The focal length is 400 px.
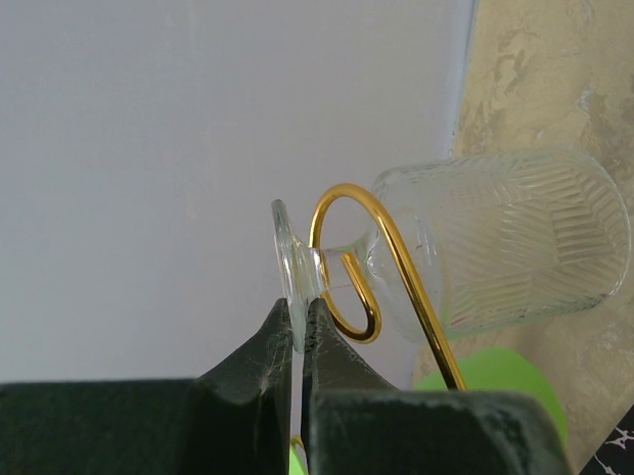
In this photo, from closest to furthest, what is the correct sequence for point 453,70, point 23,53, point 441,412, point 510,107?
point 441,412 < point 23,53 < point 510,107 < point 453,70

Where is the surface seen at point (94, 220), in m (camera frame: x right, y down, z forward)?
(-0.210, -0.016, 0.377)

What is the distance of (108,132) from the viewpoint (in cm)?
35.2

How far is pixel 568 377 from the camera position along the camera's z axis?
37.6cm

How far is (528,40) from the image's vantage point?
36.0 centimetres

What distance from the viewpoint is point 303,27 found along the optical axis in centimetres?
37.6

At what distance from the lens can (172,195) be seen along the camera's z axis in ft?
1.30

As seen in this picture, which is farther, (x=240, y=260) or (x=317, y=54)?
(x=240, y=260)

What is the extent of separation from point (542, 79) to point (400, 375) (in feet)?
1.54

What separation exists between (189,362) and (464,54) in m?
0.48

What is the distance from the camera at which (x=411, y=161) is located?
48.3 centimetres

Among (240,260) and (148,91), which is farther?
(240,260)

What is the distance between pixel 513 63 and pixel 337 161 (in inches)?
7.83

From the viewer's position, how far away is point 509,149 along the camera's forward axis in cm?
39.8

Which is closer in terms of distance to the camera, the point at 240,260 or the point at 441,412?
the point at 441,412

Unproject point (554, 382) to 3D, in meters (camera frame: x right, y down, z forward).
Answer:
(0.239, 0.146, 0.390)

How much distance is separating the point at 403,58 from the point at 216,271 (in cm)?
30.9

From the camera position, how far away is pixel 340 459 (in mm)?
29

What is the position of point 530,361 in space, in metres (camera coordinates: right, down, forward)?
(0.227, 0.131, 0.414)

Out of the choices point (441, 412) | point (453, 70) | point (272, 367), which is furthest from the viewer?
point (453, 70)

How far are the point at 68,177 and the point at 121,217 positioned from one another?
2.20 inches

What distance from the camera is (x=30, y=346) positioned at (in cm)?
40.1
